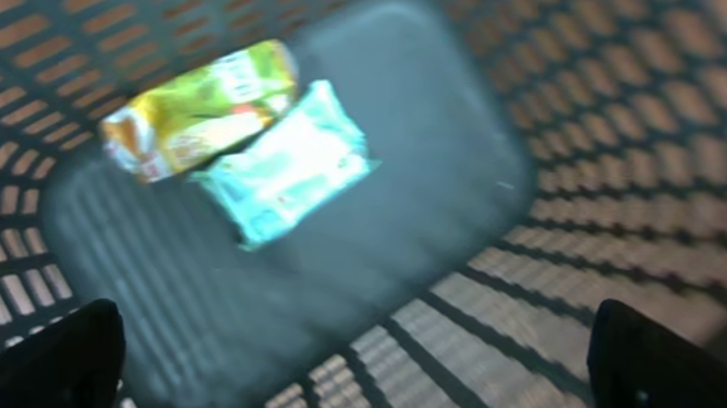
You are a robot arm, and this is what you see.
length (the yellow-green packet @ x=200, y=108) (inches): 5.4
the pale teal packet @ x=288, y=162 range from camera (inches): 14.2
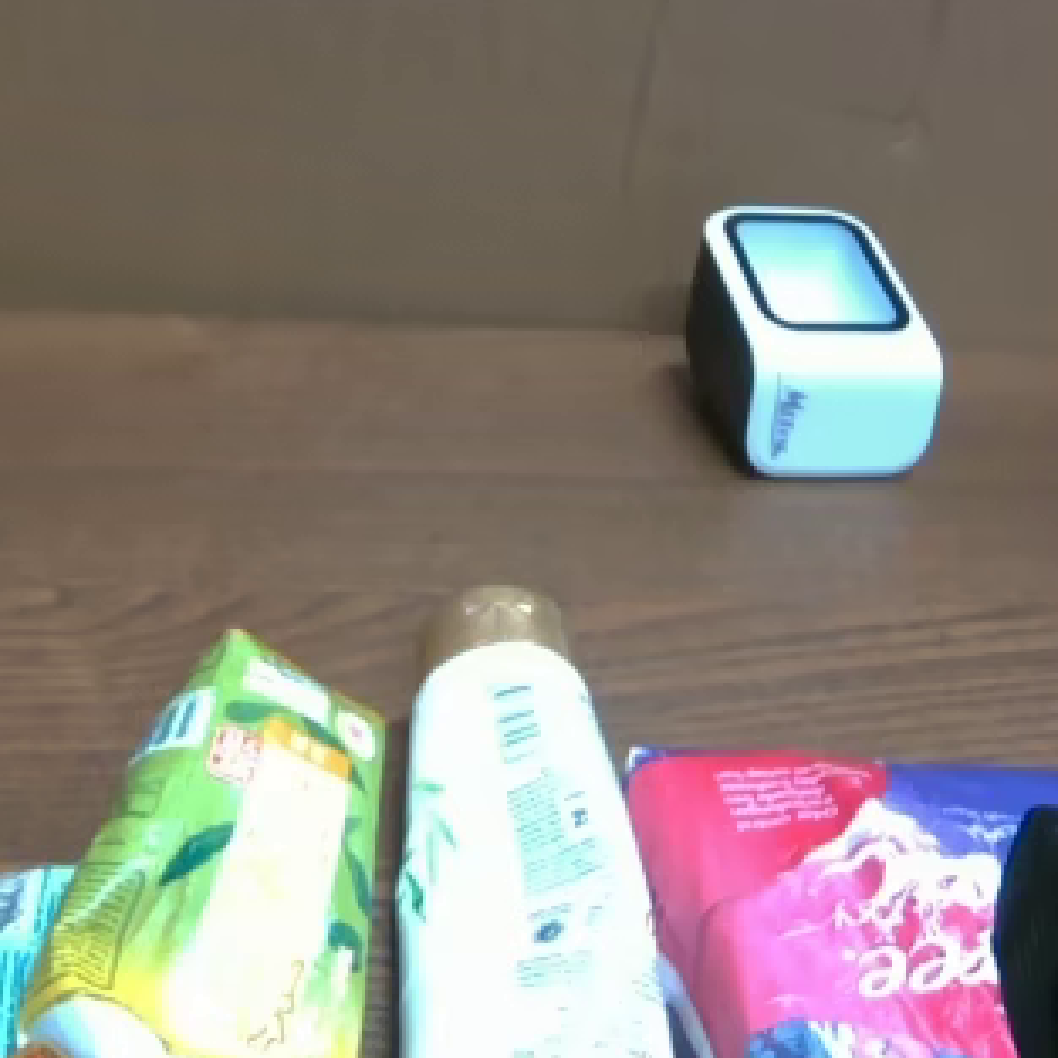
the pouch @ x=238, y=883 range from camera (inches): 9.4
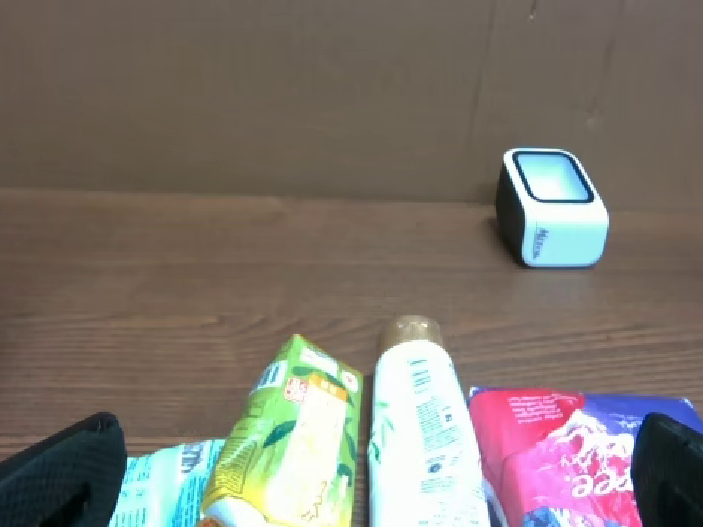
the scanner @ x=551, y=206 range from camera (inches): 18.9
